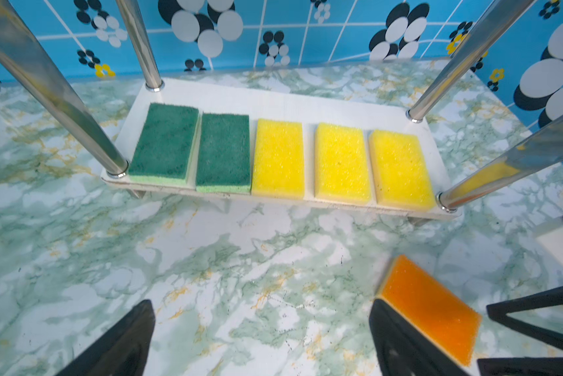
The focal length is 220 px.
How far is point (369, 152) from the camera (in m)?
0.341
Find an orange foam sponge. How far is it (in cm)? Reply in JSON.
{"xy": [443, 318], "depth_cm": 28.6}
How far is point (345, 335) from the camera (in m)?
0.286
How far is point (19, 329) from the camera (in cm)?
26.0
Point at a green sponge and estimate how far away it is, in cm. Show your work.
Pixel: (160, 164)
Opposite edges: (138, 140), (193, 150)
Span in pixels = sqrt((193 - 138)^2 + (150 - 140)^2) = 56 px
Physical span ≈ 7.4 cm
Depth = focal length * physical span / span in pixels = 220 * 7.4 / 56 = 29.1 cm
